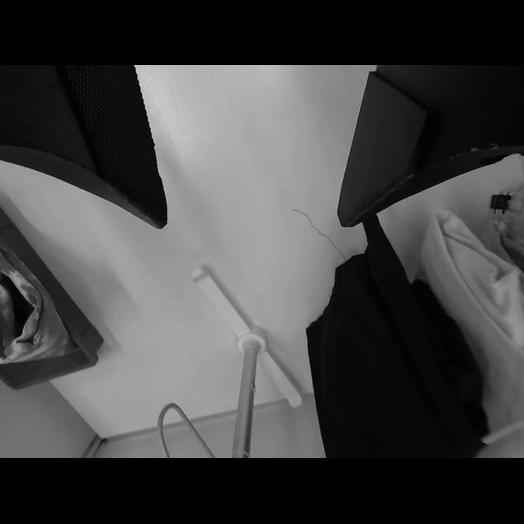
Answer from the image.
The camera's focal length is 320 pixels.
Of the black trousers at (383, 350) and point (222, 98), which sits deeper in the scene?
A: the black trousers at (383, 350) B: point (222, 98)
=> B
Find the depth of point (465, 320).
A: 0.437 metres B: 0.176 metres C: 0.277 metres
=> C
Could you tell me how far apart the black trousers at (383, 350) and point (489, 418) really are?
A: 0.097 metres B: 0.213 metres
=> A
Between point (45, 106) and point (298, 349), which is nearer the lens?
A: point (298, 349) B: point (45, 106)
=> B
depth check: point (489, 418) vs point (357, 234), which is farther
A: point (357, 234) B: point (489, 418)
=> A
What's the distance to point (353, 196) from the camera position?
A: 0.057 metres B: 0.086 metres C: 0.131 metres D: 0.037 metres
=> C
